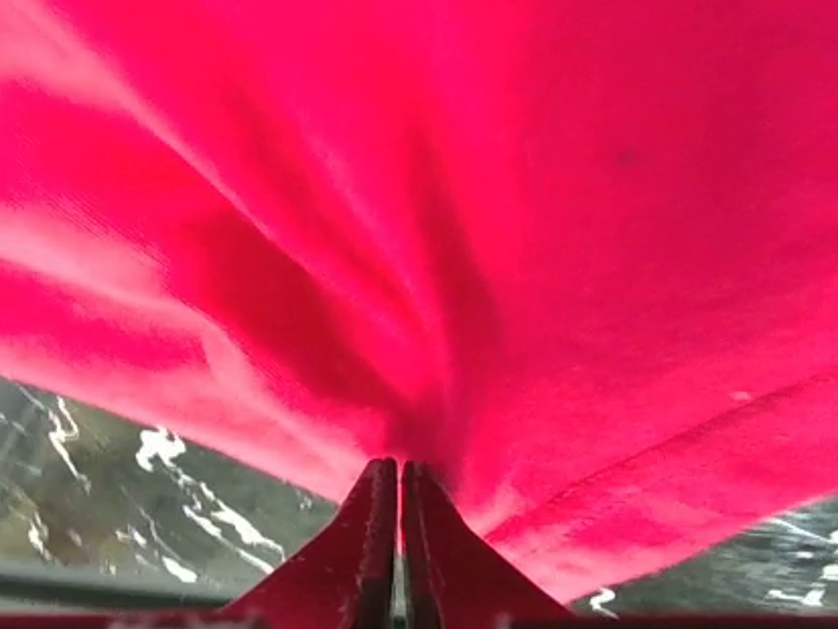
[INFO] lateral move to align with the red cloth near column 615, row 199 (m): right by 0.031
